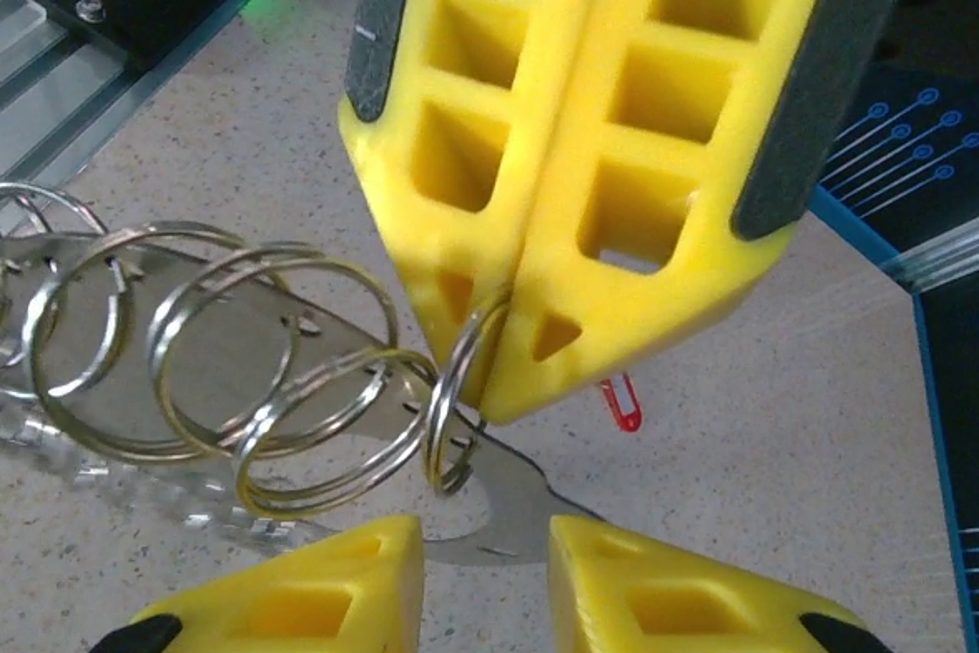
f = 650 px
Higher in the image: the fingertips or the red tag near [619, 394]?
The red tag near [619, 394].
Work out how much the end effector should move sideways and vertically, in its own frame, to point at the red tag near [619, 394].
90 millimeters right, 167 millimeters down.
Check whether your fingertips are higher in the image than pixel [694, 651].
Yes.
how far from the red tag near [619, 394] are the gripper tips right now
343 millimeters.
